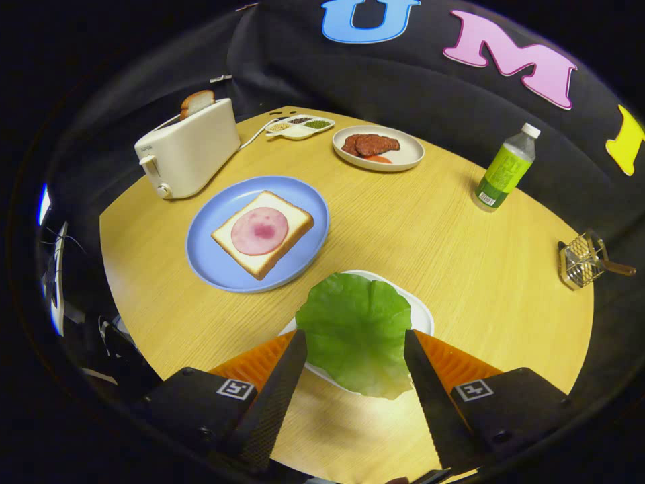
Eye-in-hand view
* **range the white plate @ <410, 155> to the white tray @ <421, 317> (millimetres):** 388
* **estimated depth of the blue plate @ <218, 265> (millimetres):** 267
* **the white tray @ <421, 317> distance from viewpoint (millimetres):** 212
